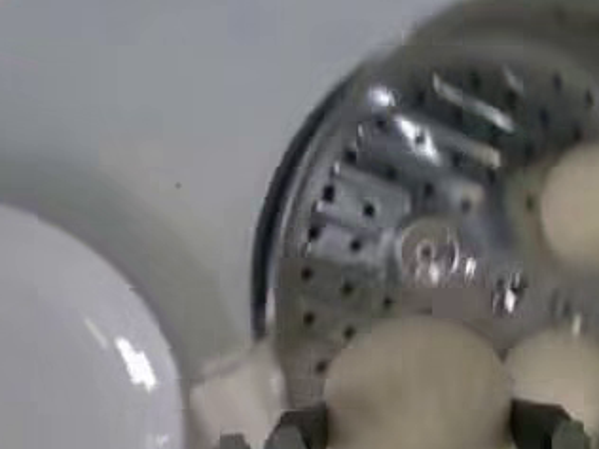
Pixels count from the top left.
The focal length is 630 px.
From the viewpoint of this photo, the tray at (x=419, y=190) is 35 centimeters away.
Measured point to point, the surface at (x=46, y=201) and the tray at (x=419, y=190) are 27 centimeters apart.
Out of the surface at (x=131, y=421) and the surface at (x=586, y=99), closest to the camera is the surface at (x=586, y=99).
Of the two, the surface at (x=190, y=97) and the surface at (x=325, y=141), the one nearest the camera is the surface at (x=325, y=141).
The surface at (x=23, y=252) is at a depth of 45 centimeters.
From the surface at (x=190, y=97) to the surface at (x=325, y=141) it is 17 centimeters.
The distance between the lens and the surface at (x=268, y=124) is 49 centimeters.
